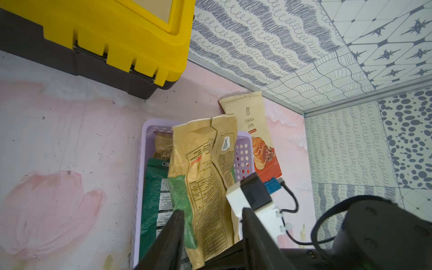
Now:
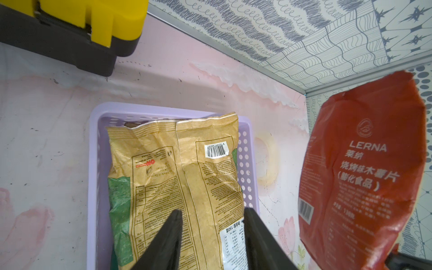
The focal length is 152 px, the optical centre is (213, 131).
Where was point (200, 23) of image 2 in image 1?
[212, 58]
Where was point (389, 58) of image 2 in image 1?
[374, 86]
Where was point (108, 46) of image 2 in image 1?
[162, 85]
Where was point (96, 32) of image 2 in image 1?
[158, 79]
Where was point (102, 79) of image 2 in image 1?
[142, 101]
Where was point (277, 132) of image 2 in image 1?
[276, 147]
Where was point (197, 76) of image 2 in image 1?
[209, 99]
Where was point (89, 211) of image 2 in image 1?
[139, 189]
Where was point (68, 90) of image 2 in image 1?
[120, 108]
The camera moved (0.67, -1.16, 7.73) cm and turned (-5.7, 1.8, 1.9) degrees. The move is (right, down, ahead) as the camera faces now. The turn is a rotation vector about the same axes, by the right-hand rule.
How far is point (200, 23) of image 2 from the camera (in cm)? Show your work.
In image 1: (212, 58)
Lens distortion: small, but non-square pixels can throw off triangulation
Depth by eye ≈ 36.1 cm
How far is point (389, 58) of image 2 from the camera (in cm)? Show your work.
In image 1: (374, 86)
Lens distortion: small, but non-square pixels can throw off triangulation
Depth by eye ≈ 51.3 cm
